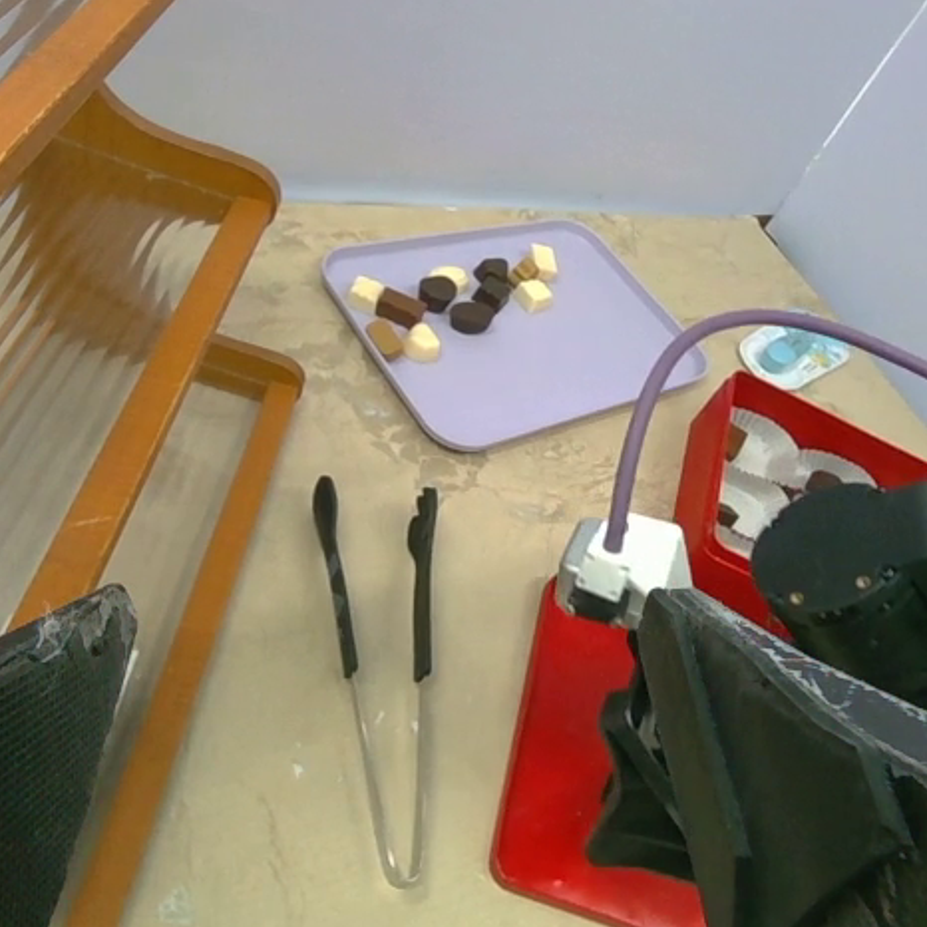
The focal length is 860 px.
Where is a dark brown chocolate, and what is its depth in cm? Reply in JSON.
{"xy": [398, 309], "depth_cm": 66.8}
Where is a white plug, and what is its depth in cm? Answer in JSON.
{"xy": [603, 581], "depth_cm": 34.2}
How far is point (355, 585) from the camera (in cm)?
52.5
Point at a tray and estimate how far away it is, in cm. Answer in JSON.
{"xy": [552, 369], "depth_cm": 70.8}
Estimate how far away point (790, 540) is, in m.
0.299
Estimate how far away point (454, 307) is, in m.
0.699
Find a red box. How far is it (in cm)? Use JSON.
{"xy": [721, 571], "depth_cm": 56.2}
